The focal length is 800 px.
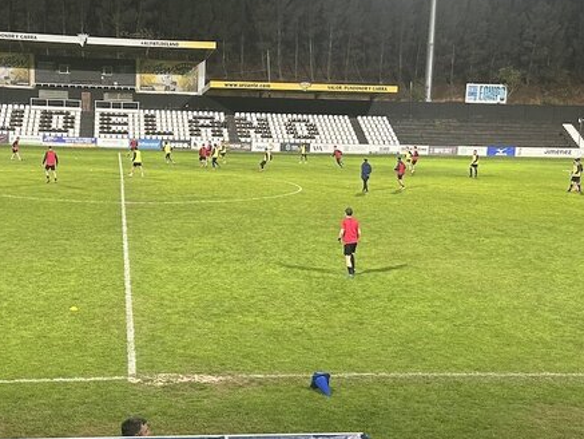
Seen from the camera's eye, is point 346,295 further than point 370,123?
No

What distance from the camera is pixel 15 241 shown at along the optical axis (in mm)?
20954

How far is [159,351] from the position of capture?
12.4 meters

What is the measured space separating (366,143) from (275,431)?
66.1m

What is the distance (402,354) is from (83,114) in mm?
66907

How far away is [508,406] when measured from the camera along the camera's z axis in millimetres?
10757

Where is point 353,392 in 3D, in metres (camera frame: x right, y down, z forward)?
(0.83, 2.36, 10.93)

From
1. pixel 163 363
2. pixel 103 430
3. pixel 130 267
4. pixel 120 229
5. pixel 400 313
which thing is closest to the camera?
pixel 103 430

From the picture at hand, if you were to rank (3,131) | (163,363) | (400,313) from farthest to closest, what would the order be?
(3,131) → (400,313) → (163,363)

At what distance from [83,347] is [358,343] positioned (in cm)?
446

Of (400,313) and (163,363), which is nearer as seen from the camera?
(163,363)

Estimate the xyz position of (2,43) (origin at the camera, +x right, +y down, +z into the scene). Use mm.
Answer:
(-26613, -16128, 73024)

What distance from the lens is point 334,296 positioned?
54.2ft

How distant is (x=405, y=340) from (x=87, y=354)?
524 centimetres

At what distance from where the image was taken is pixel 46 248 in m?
20.2

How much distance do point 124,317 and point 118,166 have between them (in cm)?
3473

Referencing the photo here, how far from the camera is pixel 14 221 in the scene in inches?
958

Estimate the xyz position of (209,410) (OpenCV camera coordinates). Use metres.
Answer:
(-1.05, 2.40, 10.06)

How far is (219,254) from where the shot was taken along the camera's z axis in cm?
2045

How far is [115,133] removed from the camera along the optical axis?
71375 millimetres

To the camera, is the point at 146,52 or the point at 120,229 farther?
the point at 146,52

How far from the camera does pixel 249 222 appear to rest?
2634 cm

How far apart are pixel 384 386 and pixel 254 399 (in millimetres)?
1938
